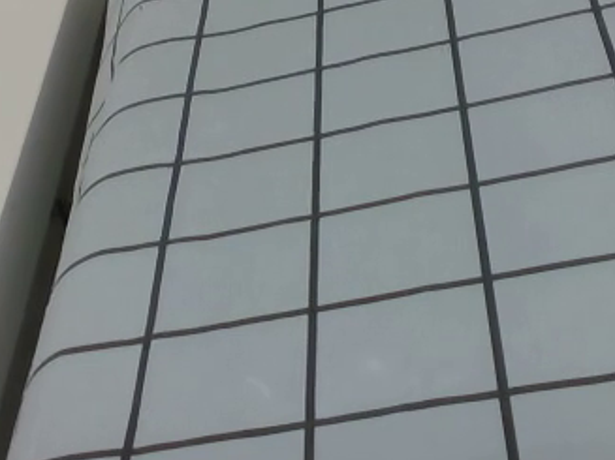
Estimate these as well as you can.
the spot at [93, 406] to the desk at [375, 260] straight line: 3.3 inches
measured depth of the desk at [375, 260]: 12.4 inches
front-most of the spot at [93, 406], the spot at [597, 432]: the spot at [597, 432]
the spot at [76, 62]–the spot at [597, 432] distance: 14.5 inches
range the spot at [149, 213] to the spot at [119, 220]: 0.4 inches
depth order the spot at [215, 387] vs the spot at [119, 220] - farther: the spot at [119, 220]
